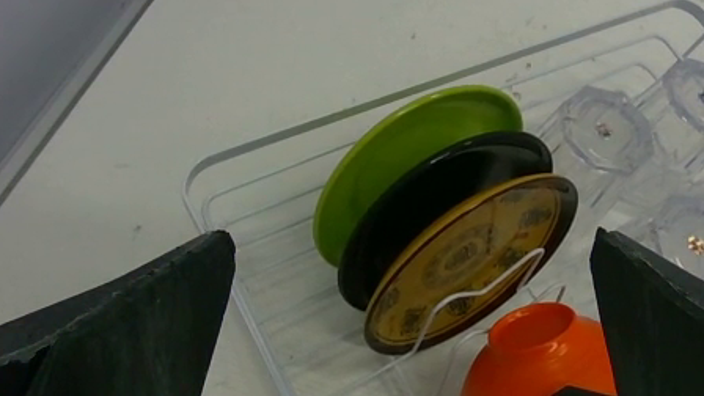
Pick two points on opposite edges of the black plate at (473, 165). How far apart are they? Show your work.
True size ≈ 12.9 cm
Edge pixels: (338, 276), (530, 134)
Size in pixels = sqrt((530 - 338)^2 + (276 - 134)^2) = 239 px
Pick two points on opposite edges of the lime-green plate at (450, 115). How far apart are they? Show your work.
True size ≈ 12.9 cm
Edge pixels: (313, 226), (498, 89)
Size in pixels = sqrt((498 - 313)^2 + (226 - 89)^2) = 230 px
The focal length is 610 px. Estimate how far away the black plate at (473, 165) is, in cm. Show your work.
Depth = focal length * true size / size in pixels = 610 * 12.9 / 239 = 32.9 cm
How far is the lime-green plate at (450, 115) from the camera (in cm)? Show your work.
Depth = focal length * true size / size in pixels = 610 * 12.9 / 230 = 34.2 cm
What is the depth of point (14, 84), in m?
0.415
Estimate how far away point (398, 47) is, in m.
0.526
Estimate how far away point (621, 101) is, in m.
0.409
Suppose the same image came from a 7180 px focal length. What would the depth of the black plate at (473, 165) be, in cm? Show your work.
Depth = focal length * true size / size in pixels = 7180 * 12.9 / 239 = 387.5 cm
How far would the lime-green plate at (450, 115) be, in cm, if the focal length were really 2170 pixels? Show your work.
Depth = focal length * true size / size in pixels = 2170 * 12.9 / 230 = 121.7 cm
